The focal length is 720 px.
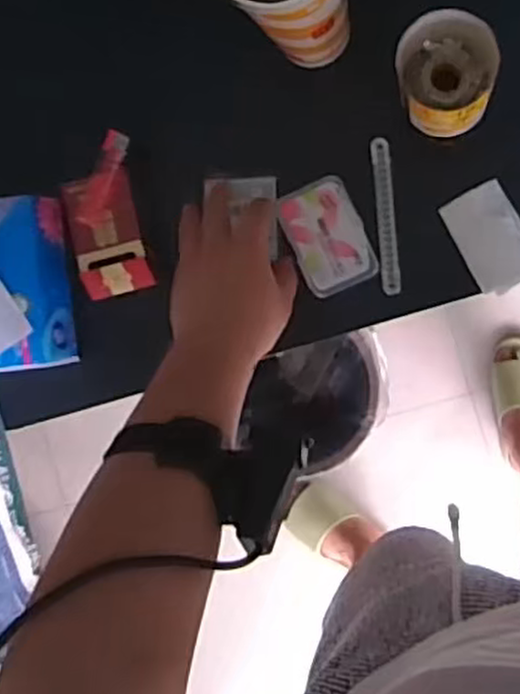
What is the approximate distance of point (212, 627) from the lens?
4.321 ft

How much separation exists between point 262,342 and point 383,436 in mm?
847

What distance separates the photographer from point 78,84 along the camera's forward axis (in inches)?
32.10

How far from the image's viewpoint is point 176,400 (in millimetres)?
486

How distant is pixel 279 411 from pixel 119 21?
2.296 feet

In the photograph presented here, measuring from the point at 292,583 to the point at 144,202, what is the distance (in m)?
0.758

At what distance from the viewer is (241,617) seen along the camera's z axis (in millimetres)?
1318

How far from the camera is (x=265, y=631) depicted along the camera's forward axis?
1.309m

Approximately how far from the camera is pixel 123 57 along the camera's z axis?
0.819m

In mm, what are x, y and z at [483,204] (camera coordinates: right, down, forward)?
(179, -115, 549)

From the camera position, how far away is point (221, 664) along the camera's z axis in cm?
130.5

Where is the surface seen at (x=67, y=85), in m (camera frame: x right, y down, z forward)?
(-0.202, -0.288, 0.813)

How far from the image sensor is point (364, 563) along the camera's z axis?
903 mm

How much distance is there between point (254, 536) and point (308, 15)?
32.4cm

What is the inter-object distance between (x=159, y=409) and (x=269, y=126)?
0.484 metres

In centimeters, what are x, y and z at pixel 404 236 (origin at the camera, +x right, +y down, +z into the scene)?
(12.7, -9.6, 60.5)

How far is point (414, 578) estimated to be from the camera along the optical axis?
0.741 metres
